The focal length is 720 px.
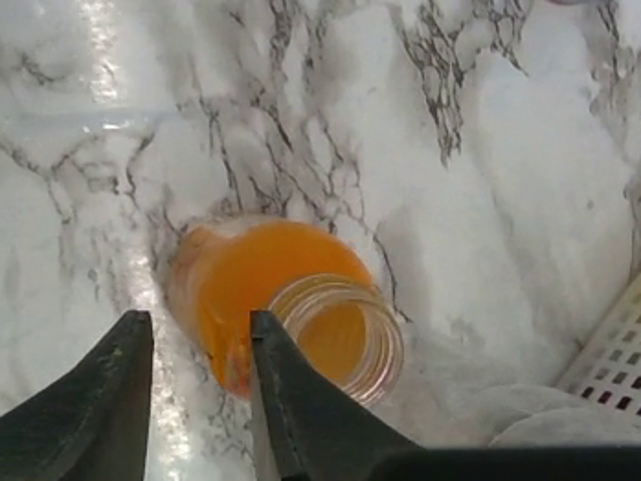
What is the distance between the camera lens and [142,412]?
0.131m

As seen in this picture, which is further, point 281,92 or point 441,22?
point 441,22

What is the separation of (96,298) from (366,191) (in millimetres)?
125

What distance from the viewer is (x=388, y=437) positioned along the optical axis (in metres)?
0.083

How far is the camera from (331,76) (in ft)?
1.022

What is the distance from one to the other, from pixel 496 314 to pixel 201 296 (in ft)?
0.561

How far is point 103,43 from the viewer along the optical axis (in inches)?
10.86

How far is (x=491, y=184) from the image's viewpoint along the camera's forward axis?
34.6 cm

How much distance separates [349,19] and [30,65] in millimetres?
135

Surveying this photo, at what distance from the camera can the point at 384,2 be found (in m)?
0.316

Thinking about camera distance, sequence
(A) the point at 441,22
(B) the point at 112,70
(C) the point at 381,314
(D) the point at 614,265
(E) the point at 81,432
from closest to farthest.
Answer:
(E) the point at 81,432, (C) the point at 381,314, (B) the point at 112,70, (A) the point at 441,22, (D) the point at 614,265

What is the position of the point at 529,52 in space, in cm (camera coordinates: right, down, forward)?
(9.6, -8.7, 34.5)

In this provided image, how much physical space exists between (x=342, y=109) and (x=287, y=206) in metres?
0.048

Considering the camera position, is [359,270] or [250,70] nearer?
[359,270]

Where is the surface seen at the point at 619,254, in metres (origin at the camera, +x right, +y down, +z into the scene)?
(0.147, 0.007, 0.376)

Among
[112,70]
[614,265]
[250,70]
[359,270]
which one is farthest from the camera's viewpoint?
[614,265]

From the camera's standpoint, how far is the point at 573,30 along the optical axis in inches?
13.86

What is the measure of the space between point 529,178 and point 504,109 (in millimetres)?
36

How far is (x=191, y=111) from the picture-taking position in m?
0.292

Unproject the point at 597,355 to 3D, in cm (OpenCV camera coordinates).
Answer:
(12.6, 5.3, 34.9)

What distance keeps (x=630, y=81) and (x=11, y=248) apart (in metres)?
0.297

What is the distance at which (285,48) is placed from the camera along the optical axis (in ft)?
0.994

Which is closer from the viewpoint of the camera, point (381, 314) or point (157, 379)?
point (381, 314)
